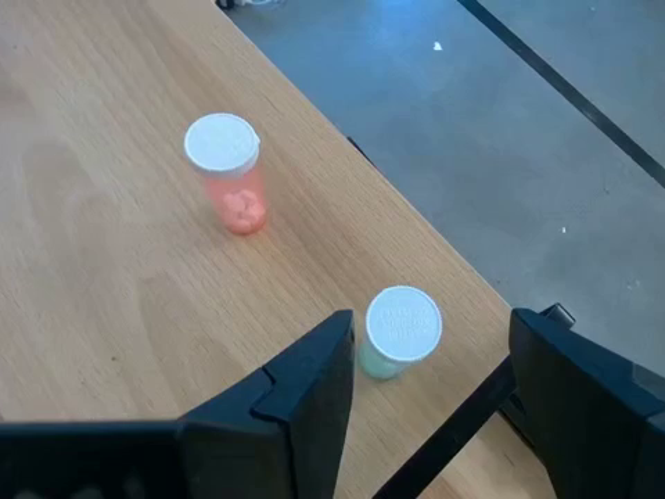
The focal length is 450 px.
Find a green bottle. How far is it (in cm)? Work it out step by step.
Position in the image: (401, 333)
Opposite edges: (365, 327), (440, 341)
Size in pixels = √((440 − 365)² + (341 − 327)²) = 76 px
Actual size ≈ 2.6 cm
Distance = focal length × actual size ÷ size in pixels = 450 × 2.6 ÷ 76 = 15.4 cm
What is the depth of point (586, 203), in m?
1.517
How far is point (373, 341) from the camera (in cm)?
14.8
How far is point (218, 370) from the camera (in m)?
0.195
